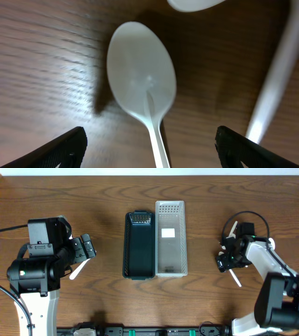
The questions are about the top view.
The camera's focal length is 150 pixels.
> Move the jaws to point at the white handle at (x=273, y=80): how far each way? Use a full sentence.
Lining up the fingers on the white handle at (x=273, y=80) means moving them 0.089 metres right and 0.029 metres up.
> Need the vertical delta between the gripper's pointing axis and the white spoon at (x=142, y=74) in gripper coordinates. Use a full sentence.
In the tool frame, the up-or-down offset from the tool line to the white spoon at (x=142, y=74) is 0.034 metres up.
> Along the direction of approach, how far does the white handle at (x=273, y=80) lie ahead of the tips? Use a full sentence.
Ignoring sideways offset, the white handle at (x=273, y=80) is ahead of the fingertips along the tool axis by 0.026 metres.
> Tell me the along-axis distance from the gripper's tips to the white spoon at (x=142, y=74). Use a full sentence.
The forward distance from the fingertips along the gripper's pointing direction to the white spoon at (x=142, y=74) is 0.023 metres.
